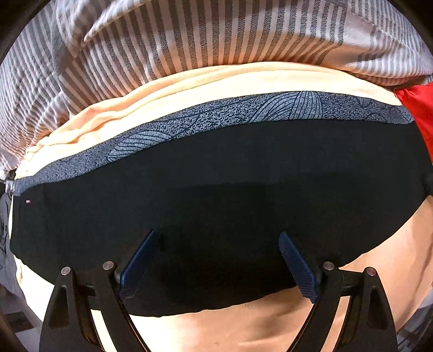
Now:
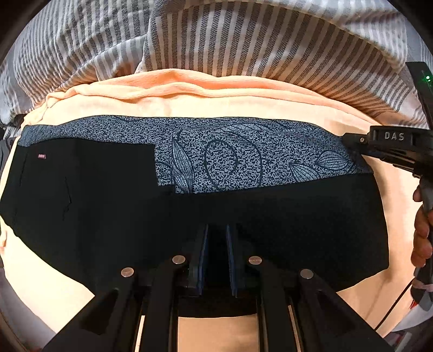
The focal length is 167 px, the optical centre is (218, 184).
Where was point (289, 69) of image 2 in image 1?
[176, 58]
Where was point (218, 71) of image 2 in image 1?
[124, 91]
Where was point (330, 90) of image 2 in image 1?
[237, 54]
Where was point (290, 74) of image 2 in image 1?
[181, 61]
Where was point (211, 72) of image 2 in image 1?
[120, 94]
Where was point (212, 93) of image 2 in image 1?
[124, 112]
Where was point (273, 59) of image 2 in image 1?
[153, 59]
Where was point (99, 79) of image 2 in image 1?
[51, 131]
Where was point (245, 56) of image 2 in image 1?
[132, 69]
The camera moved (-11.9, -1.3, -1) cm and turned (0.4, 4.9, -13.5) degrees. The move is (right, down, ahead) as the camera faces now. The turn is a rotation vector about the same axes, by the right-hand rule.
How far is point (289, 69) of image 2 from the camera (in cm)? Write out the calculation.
In image 1: (176, 58)
Lens distortion: too large to triangulate
Depth by eye: about 16.4 cm
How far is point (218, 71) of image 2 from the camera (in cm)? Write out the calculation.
In image 1: (124, 91)
Lens distortion: too large to triangulate
Depth by eye: about 18.9 cm
